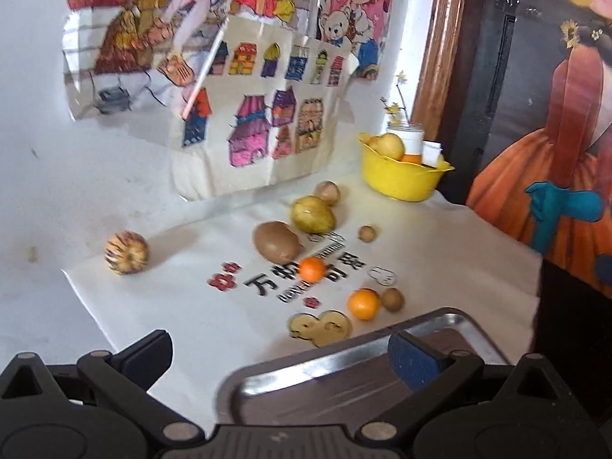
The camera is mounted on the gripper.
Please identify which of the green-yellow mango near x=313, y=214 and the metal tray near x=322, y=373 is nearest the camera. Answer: The metal tray is the nearer one.
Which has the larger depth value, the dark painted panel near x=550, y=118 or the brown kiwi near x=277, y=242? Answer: The dark painted panel is the farther one.
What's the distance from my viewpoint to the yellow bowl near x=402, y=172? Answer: 0.625 m.
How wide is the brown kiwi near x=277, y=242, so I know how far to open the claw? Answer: Around 0.062 m across.
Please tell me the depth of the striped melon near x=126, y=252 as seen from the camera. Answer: Roughly 0.349 m from the viewpoint.
